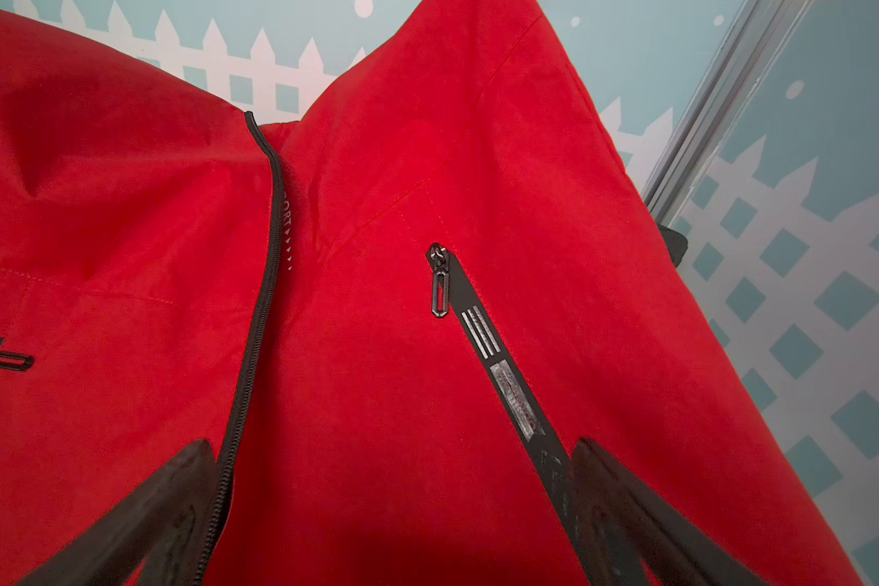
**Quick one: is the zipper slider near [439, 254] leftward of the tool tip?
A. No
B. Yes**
A. No

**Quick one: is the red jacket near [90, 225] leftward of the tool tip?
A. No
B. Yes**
B. Yes

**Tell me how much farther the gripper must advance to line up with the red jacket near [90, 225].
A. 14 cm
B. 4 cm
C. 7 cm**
A. 14 cm

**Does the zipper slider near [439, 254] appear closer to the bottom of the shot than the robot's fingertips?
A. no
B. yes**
A. no

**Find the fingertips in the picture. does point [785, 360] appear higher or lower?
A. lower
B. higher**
B. higher

